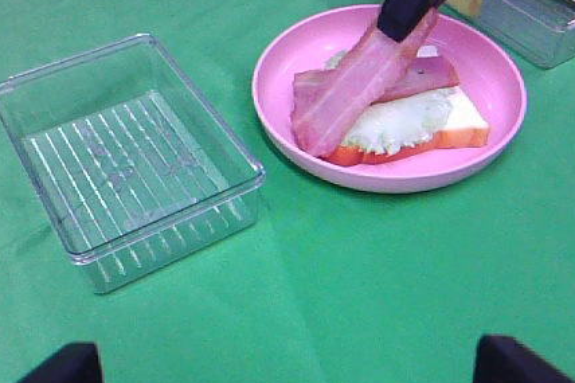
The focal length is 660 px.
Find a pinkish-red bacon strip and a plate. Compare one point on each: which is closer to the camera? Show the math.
Pinkish-red bacon strip: at (375, 65), depth ≈ 47.3 cm
Plate: at (492, 79), depth ≈ 54.0 cm
Comparison: 47.3 < 54.0
Answer: pinkish-red bacon strip
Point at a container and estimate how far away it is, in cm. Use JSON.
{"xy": [143, 176], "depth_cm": 49.7}
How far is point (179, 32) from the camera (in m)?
0.620
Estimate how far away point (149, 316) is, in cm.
41.8
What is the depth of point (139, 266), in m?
0.432
